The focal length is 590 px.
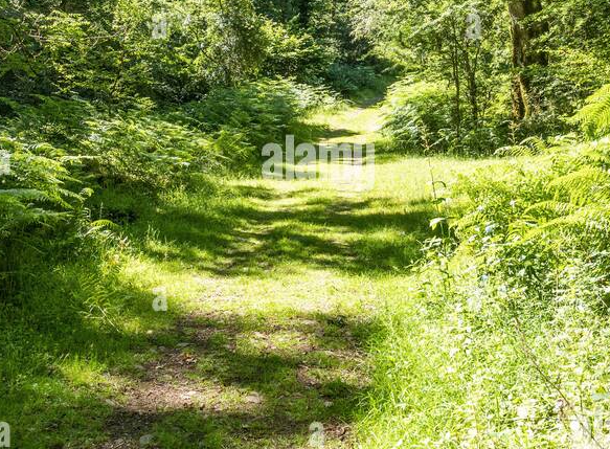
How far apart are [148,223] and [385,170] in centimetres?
661

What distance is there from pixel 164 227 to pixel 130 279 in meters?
1.95

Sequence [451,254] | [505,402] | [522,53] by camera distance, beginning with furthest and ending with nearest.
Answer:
1. [522,53]
2. [451,254]
3. [505,402]

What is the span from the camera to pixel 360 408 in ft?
15.4

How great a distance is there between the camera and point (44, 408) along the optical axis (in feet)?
15.4

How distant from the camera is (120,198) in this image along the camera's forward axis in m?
9.75

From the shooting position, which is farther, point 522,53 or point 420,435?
point 522,53

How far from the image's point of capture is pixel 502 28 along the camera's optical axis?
46.3ft

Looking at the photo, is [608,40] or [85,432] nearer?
[85,432]

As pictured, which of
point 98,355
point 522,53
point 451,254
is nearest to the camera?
point 98,355

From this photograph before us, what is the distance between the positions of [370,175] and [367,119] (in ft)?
38.2

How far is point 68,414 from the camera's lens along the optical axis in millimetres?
4662

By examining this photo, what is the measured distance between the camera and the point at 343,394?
501 centimetres

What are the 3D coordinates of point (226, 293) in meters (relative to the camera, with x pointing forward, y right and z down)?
(7.26, -0.95, 0.84)

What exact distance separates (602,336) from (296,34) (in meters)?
29.4

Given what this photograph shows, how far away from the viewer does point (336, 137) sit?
20.2 m

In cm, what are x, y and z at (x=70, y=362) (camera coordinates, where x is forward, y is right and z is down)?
(536, -209, 123)

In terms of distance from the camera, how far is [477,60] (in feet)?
49.1

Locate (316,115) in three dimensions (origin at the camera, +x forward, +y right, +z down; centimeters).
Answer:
(2409, 50, -447)

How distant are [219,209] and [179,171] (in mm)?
1749

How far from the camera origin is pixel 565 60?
10.3 m

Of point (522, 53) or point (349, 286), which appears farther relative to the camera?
point (522, 53)

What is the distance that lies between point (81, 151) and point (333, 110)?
57.2 ft
